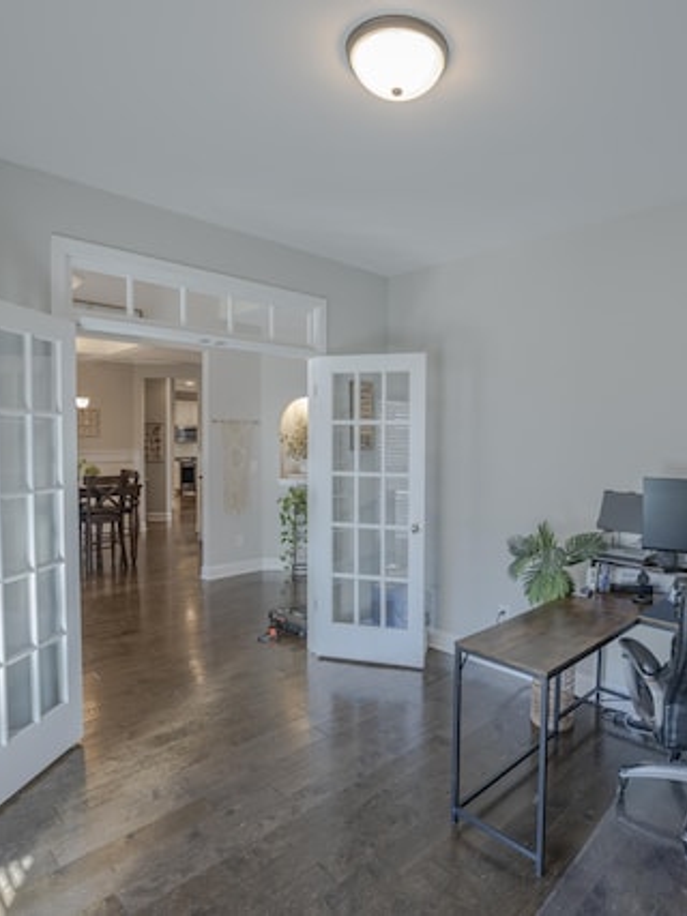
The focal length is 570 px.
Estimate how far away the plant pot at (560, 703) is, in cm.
321.1
